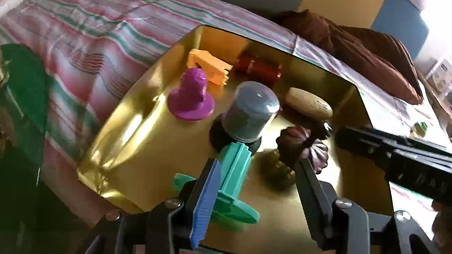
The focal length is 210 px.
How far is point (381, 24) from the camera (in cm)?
89.7
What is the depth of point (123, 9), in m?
0.338
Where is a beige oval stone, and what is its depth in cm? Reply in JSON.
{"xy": [310, 103], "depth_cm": 28.8}
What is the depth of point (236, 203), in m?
0.144
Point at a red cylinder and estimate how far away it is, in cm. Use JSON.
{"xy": [260, 69], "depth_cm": 31.3}
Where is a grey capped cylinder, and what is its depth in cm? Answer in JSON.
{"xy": [250, 113], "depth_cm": 17.9}
